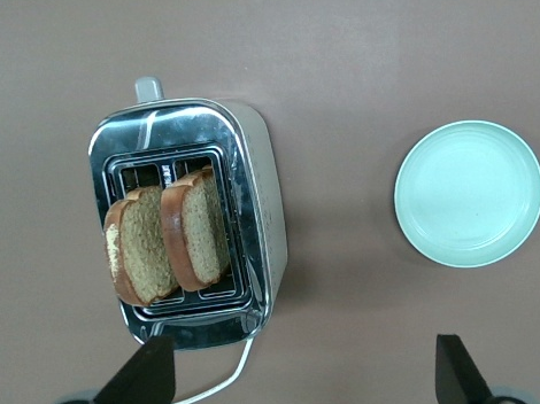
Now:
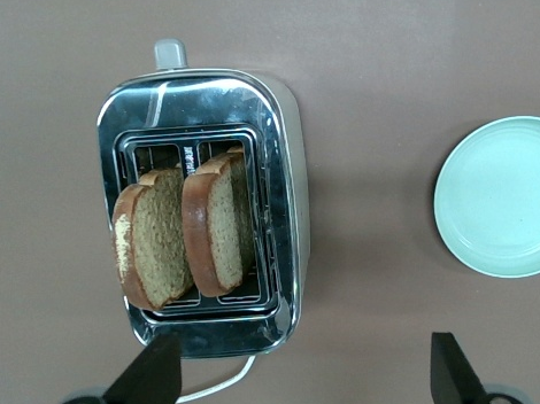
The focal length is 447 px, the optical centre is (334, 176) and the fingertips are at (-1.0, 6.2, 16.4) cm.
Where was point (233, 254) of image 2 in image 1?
[210, 254]
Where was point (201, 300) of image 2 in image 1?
[185, 296]
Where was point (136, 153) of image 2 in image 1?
[122, 173]
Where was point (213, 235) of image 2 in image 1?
[189, 236]
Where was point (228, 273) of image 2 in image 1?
[204, 270]
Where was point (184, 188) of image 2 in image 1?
[162, 198]
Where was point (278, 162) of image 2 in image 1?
[242, 172]
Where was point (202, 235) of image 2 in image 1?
[179, 236]
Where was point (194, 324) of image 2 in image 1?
[181, 318]
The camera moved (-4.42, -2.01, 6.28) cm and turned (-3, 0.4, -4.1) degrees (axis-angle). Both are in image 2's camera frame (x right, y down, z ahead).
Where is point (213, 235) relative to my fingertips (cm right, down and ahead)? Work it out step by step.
Match in image 1: (189, 236)
Lens distortion: small
Without the rotation = (189, 236) rotated by (3, -0.4, 4.1) degrees = (183, 202)
Disparity in y = 202 − 235 = -33 px
Pixels from centre = 202 − 176 = 26 px
Depth = (focal length × move down − pixels from centre × move ahead) / disparity = (447 × (-2.01) − 26 × 6.28) / (-33) = (-898.47 − 163.28) / (-33) = -1061.75 / (-33) = 32.2 cm
Right of the camera = (x − centre x) × depth / focal length = (213 − 334) × 32.2 / 447 = -8.7 cm
Down from the camera = (y − centre y) × depth / focal length = (235 − 176) × 32.2 / 447 = 4.3 cm
Offset = (right, down, depth) − fingertips = (-8.7, 4.3, 32.2) − (-1.0, 6.2, 16.4) = (-7.7, -1.9, 15.8) cm
Would closing now pinch that exact spot? no
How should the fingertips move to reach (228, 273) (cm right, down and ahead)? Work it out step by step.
Match in image 1: (204, 270)
Lens distortion: small
Without the rotation = (204, 270) rotated by (3, -0.4, 4.1) degrees = (196, 236)
Disparity in y = 236 − 273 = -37 px
Pixels from centre = 236 − 176 = 60 px
Depth = (focal length × move down − pixels from centre × move ahead) / disparity = (447 × (-2.01) − 60 × 6.28) / (-37) = (-898.47 − 376.8) / (-37) = -1275.27 / (-37) = 34.5 cm
Right of the camera = (x − centre x) × depth / focal length = (228 − 334) × 34.5 / 447 = -8.2 cm
Down from the camera = (y − centre y) × depth / focal length = (273 − 176) × 34.5 / 447 = 7.5 cm
Offset = (right, down, depth) − fingertips = (-8.2, 7.5, 34.5) − (-1.0, 6.2, 16.4) = (-7.2, 1.3, 18.1) cm
Would closing now pinch that exact spot? no
